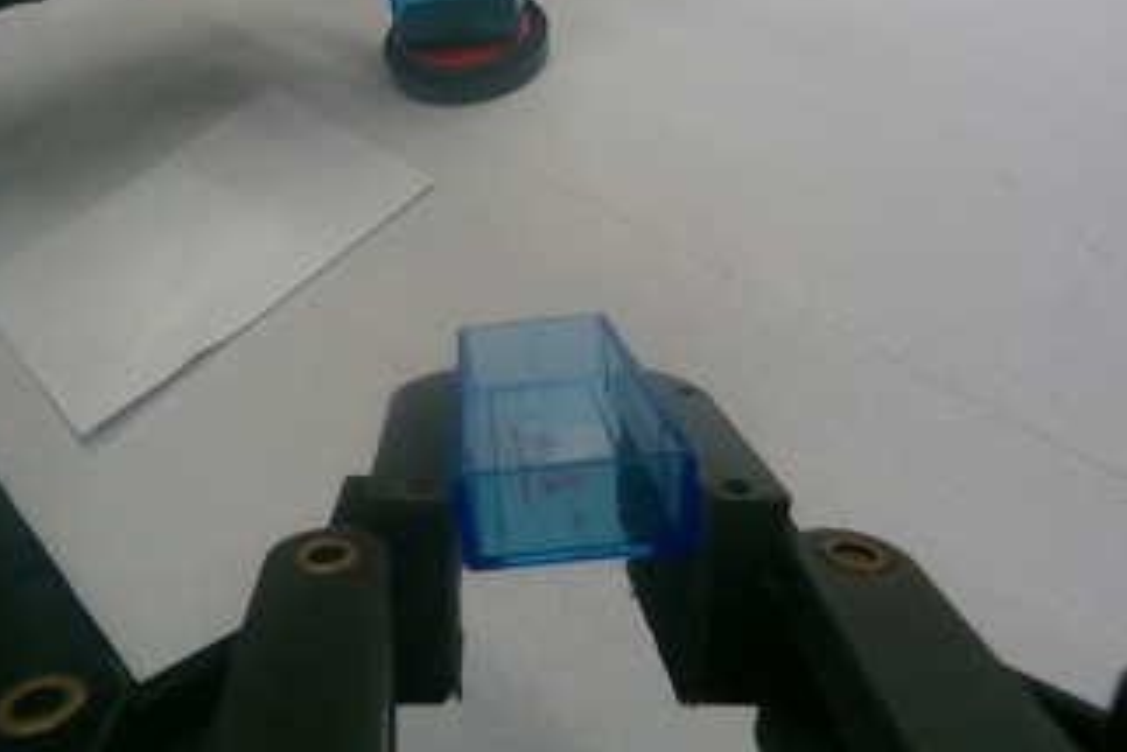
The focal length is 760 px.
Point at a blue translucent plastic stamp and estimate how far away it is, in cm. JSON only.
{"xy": [467, 36], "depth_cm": 29.9}
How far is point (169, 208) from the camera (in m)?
0.294
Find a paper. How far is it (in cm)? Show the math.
Location: (190, 253)
Endpoints: (24, 361), (356, 140)
Size in the image = sqrt((356 - 24)^2 + (361 - 140)^2) = 399 px
True size ≈ 14.5 cm
Distance = focal length * true size / size in the image = 760 * 14.5 / 399 = 27.6 cm
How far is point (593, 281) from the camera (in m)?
0.242
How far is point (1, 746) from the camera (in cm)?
5.1
